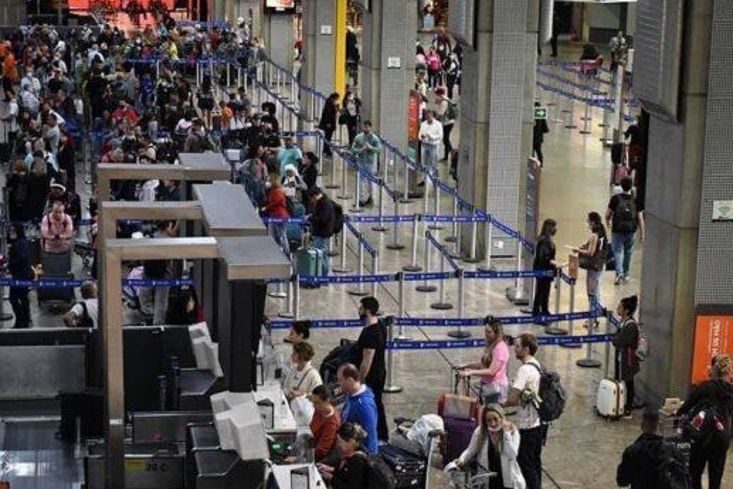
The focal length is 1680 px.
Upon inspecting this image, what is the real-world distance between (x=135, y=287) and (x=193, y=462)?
270 inches

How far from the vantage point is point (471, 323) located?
1861cm

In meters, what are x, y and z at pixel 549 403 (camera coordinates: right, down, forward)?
(1.53, 1.33, 14.13)

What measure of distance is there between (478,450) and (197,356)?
3581mm

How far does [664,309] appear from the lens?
17.2m

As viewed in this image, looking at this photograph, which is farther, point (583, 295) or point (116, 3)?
point (116, 3)

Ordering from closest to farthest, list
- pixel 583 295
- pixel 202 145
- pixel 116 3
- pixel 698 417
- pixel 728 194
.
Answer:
pixel 698 417, pixel 728 194, pixel 583 295, pixel 202 145, pixel 116 3

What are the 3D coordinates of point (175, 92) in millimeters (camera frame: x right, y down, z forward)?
(-3994, -3165, 35137)

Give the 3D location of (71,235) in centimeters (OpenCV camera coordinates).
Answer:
(-388, -11, 2209)

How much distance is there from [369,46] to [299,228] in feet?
36.8

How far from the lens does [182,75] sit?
140 feet

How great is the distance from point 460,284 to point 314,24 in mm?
21744

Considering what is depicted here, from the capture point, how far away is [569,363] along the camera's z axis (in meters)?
19.4

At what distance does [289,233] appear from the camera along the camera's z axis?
2285 cm

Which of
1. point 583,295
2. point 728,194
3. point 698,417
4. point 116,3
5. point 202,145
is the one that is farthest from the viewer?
point 116,3

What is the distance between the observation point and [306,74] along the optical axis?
138 ft

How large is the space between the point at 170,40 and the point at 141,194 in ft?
85.9

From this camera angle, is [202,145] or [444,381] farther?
[202,145]

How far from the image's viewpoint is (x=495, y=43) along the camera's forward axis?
24.5 m

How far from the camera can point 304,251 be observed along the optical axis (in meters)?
22.3

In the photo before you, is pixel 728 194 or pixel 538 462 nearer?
pixel 538 462

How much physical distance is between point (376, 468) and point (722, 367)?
3.48 metres

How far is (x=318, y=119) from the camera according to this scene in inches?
1551
